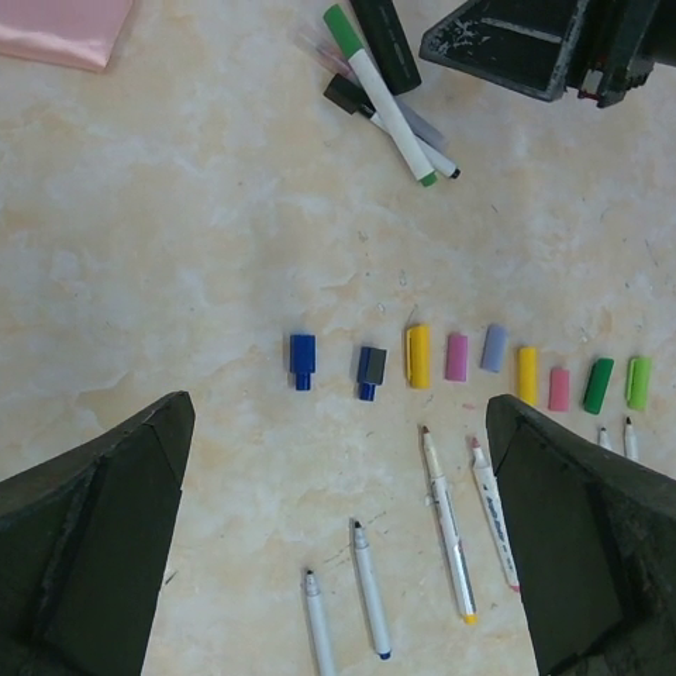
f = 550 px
What's the z-distance of the green cap at (348, 41) from the camera in centimeters? Number only. 33.5
How far off is the blue cap at (300, 341) from whoever took this picture in centimeters? Number only. 32.4
does the gripper need to shift right to line up with the white pen at (438, 482)
True or false? true
If we only count the gripper's forward direction, how far is the white pen at (438, 482) from the fingertips in centimeters? Number only. 7.6
Sighting down the gripper, is the green cap at (348, 41) within 3 cm of that line? True or false? true
Does the blue cap at (300, 341) appear on the left or right relative to the tool tip? left
